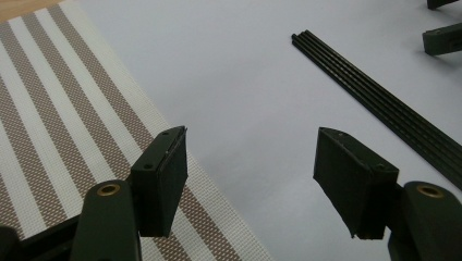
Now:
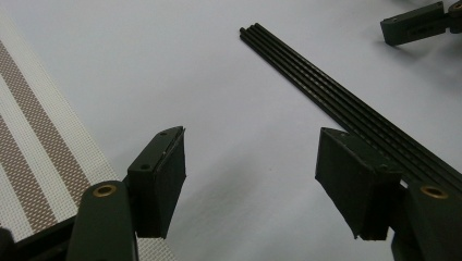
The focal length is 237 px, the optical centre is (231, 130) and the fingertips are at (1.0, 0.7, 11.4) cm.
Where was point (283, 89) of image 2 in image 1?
[329, 88]
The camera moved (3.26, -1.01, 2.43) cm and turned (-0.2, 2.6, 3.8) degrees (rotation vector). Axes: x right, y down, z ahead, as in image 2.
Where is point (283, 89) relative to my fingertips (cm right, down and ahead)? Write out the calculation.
In image 1: (329, 88)
Lens distortion: small
With the camera's turn undone = (329, 88) rotated by (0.2, -2.6, -3.8) degrees = (314, 82)
Shift in x = 314 - 283 = 31 px
Pixels from centre = 314 - 231 = 83 px
Depth = (focal length * move right - pixels from centre * move ahead) / shift = (237 * 3.26 - 83 * 2.43) / 31 = (772.62 - 201.69) / 31 = 570.93 / 31 = 18.4 cm
Right of the camera = (x - centre x) * depth / focal length = (283 - 231) * 18.4 / 237 = 4.0 cm
Down from the camera = (y - centre y) * depth / focal length = (89 - 130) * 18.4 / 237 = -3.2 cm
From the fingertips = (right, down, depth) - fingertips = (4.0, -3.2, 18.4) - (1.0, 0.7, 11.4) = (3.0, -3.9, 7.0) cm
Between the fingers? no
